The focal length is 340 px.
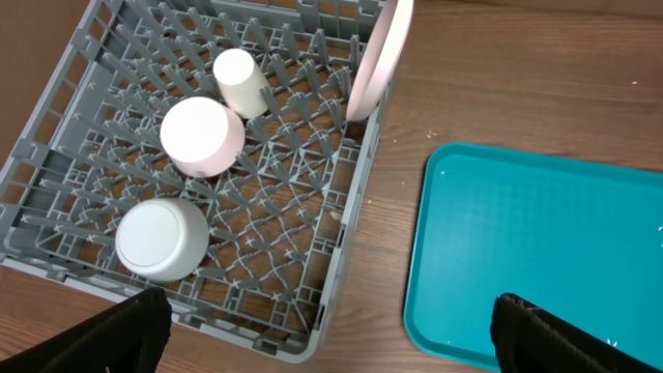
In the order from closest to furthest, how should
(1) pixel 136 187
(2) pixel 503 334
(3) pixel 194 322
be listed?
(2) pixel 503 334
(3) pixel 194 322
(1) pixel 136 187

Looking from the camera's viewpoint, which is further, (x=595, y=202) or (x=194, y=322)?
(x=595, y=202)

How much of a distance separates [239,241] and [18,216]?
1.084 ft

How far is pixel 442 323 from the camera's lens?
460 mm

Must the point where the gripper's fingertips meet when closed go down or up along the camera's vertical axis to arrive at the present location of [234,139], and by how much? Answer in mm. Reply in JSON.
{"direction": "up", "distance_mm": 102}

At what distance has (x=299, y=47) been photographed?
582 millimetres

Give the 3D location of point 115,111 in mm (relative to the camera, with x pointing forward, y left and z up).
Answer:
(578, 376, 132)

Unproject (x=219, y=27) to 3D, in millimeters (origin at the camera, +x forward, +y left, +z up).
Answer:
(609, 207, 291)

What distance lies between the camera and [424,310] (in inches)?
18.36

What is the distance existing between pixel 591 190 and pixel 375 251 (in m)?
0.327

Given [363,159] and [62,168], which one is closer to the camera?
[363,159]

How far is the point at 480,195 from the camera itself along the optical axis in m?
0.499

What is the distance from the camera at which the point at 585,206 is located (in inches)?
18.93

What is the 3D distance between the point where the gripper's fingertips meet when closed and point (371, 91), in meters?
0.324

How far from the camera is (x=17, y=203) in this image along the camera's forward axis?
0.490 meters

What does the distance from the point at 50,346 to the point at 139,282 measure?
1.637 feet

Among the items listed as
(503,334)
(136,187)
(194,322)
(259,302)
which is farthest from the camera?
(136,187)

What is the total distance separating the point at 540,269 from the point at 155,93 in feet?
2.171

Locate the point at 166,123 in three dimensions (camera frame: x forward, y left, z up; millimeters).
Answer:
(466, 232, 88)

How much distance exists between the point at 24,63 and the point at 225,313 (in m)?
0.608

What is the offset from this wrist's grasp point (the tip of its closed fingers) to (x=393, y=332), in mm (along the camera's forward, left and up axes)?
(369, -84, -167)

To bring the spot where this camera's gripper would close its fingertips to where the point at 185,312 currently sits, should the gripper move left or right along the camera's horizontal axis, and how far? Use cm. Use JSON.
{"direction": "left", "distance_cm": 18.4}

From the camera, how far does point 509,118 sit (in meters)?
0.526

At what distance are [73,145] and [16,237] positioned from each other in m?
0.157

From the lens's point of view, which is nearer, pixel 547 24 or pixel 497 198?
pixel 497 198

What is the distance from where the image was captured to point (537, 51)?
55.1 centimetres

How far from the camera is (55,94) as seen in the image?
505mm
